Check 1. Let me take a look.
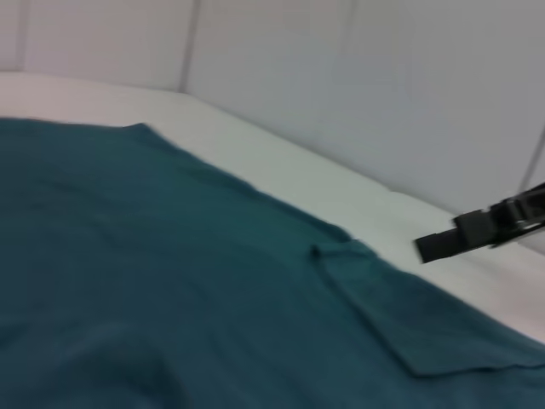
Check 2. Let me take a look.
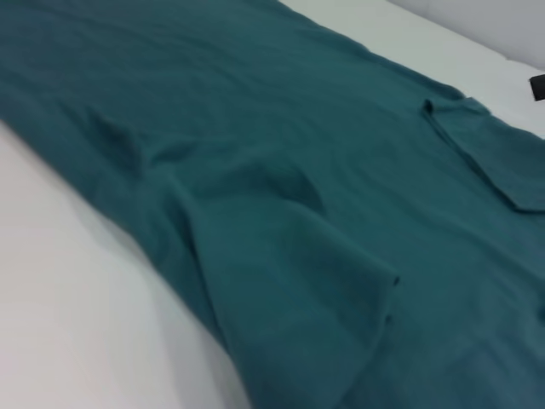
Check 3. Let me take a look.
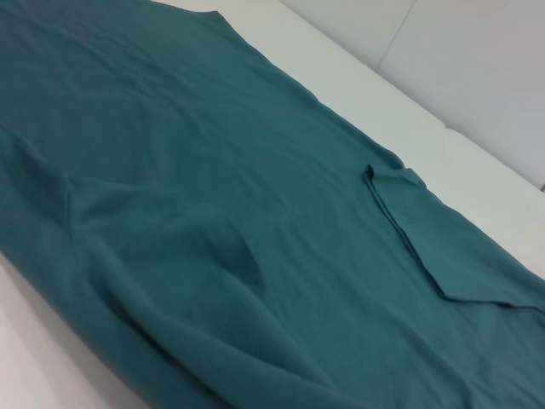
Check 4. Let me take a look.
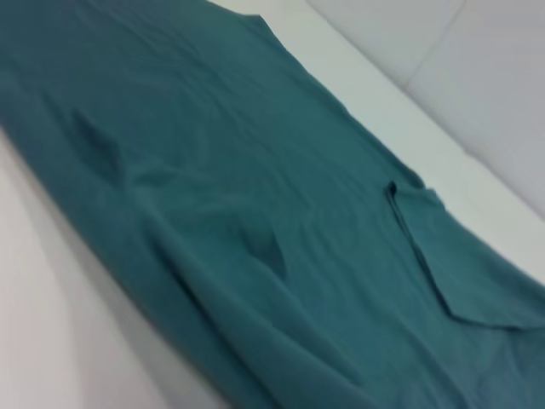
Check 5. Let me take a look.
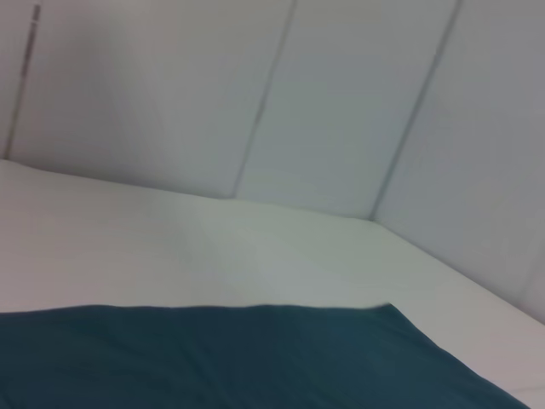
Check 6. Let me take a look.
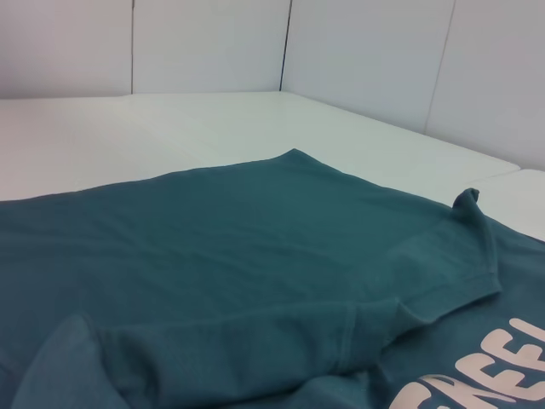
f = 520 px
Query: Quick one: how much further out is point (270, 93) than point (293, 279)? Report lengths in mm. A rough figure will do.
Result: The front-to-back separation from point (293, 279) back to point (270, 93) is 777 millimetres.
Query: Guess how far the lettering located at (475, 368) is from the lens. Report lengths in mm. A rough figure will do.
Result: The estimated depth of the lettering located at (475, 368) from the camera is 330 millimetres.
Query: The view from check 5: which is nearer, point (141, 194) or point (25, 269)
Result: Of point (141, 194) and point (25, 269), the shallower in depth is point (25, 269).
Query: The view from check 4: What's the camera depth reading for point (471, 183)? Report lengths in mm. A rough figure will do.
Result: Point (471, 183) appears at a camera distance of 815 millimetres.
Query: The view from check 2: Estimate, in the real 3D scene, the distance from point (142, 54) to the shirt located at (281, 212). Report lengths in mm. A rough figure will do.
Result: The estimated distance from the shirt located at (281, 212) to point (142, 54) is 271 millimetres.
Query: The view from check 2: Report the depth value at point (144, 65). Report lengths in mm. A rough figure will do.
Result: The distance between the lens and point (144, 65) is 484 millimetres.
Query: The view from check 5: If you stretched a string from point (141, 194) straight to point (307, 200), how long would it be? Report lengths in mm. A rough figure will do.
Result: The direct distance between point (141, 194) and point (307, 200) works out to 384 millimetres.
